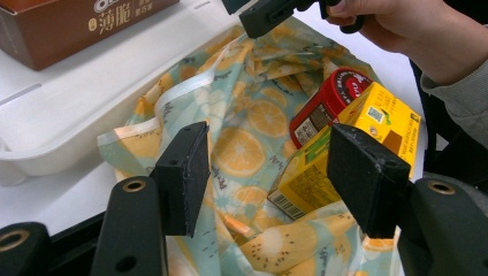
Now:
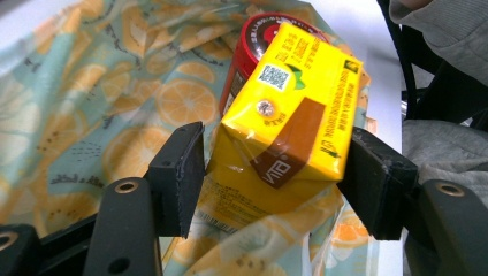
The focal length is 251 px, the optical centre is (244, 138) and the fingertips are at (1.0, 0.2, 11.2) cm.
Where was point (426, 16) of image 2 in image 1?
[449, 92]
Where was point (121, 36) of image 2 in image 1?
[247, 63]
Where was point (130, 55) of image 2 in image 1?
[251, 78]
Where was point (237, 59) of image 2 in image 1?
[321, 95]
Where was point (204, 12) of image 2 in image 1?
[289, 54]
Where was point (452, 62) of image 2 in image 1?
[466, 130]
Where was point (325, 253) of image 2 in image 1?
[358, 252]
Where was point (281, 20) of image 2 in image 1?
[356, 75]
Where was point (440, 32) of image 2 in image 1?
[459, 106]
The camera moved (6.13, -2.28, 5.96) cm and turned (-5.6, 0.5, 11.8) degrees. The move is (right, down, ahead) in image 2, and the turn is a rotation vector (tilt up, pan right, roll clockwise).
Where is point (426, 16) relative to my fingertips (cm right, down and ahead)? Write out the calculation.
In image 1: (449, 92)
Lens distortion: small, but the parallax is too slight for a reliable depth
Depth by eye ≈ 22.5 cm
Right of the camera ≈ 16.5 cm
Down from the camera ≈ -11.0 cm
From the fingertips = (right, down, depth) − fingertips = (16.5, -11.0, 22.5) − (1.0, 0.2, 11.2) = (15.5, -11.2, 11.3) cm
Between the fingers? no
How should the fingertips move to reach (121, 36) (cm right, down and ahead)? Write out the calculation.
In image 1: (247, 63)
Lens distortion: small
Without the rotation = (247, 63) rotated by (5.6, -0.5, -11.8) degrees = (226, 37)
Shift in x = 226 − 121 = 105 px
Pixels from centre = 226 − 244 = -18 px
Depth = (focal length × move right − pixels from centre × move ahead) ÷ shift = (251 × 6.13 − (-18) × 5.96) ÷ 105 = (1538.63 − (-107.28)) ÷ 105 = 1645.91 ÷ 105 = 15.7 cm
Right of the camera ≈ -7.8 cm
Down from the camera ≈ -6.5 cm
From the fingertips = (right, down, depth) − fingertips = (-7.8, -6.5, 15.7) − (1.0, 0.2, 11.2) = (-8.8, -6.7, 4.5) cm
Between the fingers? no
